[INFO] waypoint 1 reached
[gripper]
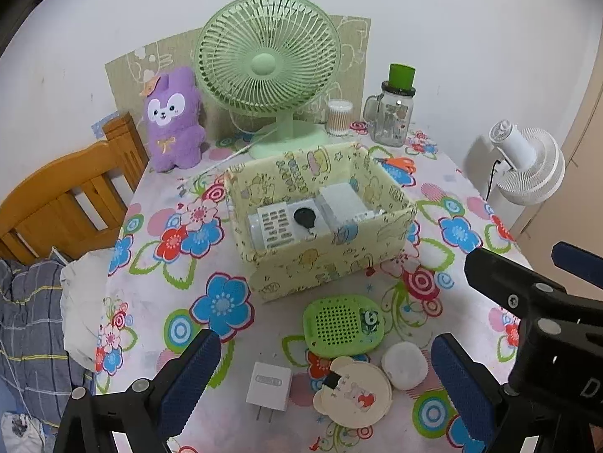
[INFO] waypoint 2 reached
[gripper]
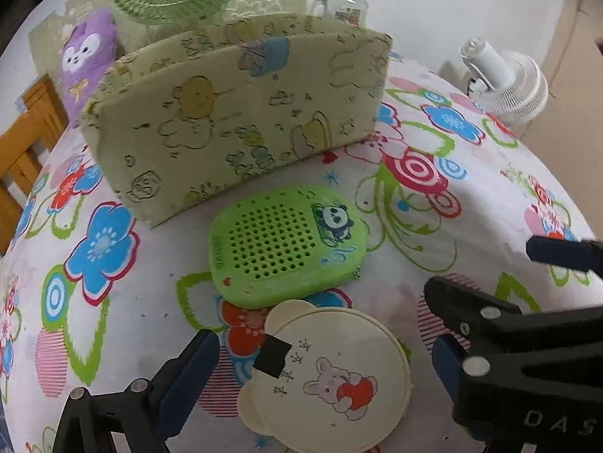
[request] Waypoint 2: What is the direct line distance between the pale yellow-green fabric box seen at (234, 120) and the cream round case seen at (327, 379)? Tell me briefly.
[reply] approx 141 millimetres
